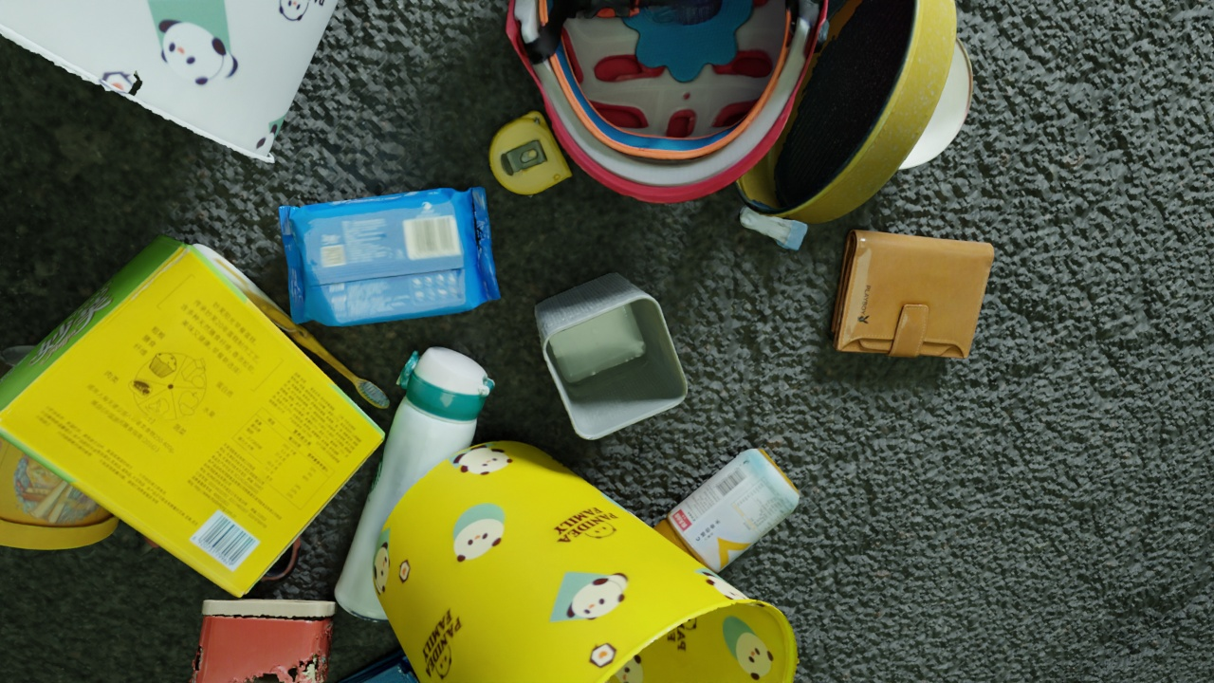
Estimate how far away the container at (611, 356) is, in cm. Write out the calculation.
Edge pixels: (583, 283), (639, 421)
Real span across the view ~ 11.6 cm
Span in pixels = sqrt((639 - 583)**2 + (421 - 283)**2) = 149 px
Focal length ~ 870 px
Depth = focal length * real span / span in pixels = 870 * 11.6 / 149 = 67.7 cm
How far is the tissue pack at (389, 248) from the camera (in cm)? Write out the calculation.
Edge pixels: (287, 268), (491, 244)
Real span across the view ~ 15.5 cm
Span in pixels = sqrt((491 - 287)**2 + (268 - 244)**2) = 205 px
Depth = focal length * real span / span in pixels = 870 * 15.5 / 205 = 65.8 cm
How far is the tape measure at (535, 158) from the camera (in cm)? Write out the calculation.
Edge pixels: (507, 123), (542, 192)
Real span across the view ~ 5.9 cm
Span in pixels = sqrt((542 - 507)**2 + (192 - 123)**2) = 77 px
Depth = focal length * real span / span in pixels = 870 * 5.9 / 77 = 66.7 cm
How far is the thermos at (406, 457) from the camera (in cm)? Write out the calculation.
Edge pixels: (457, 351), (351, 614)
Real span across the view ~ 23.1 cm
Span in pixels = sqrt((457 - 351)**2 + (614 - 351)**2) = 284 px
Depth = focal length * real span / span in pixels = 870 * 23.1 / 284 = 70.8 cm
